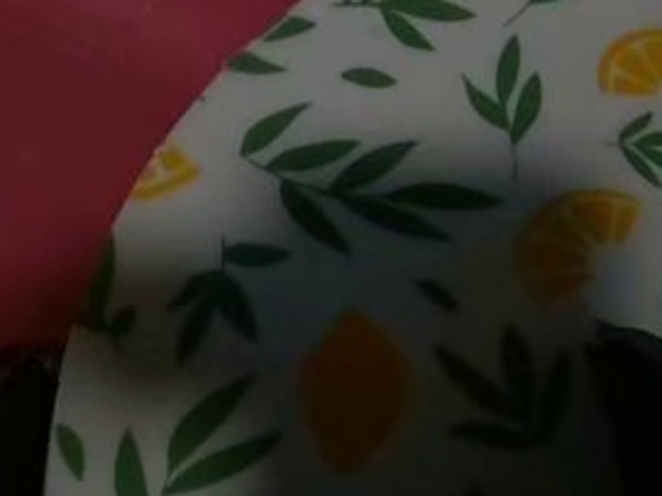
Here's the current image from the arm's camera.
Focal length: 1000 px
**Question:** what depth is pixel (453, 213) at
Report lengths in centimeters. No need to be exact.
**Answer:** About 12 cm.

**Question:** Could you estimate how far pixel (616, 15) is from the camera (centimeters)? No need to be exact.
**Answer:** About 13 cm.

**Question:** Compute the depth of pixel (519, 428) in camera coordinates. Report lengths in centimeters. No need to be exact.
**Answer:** About 11 cm.

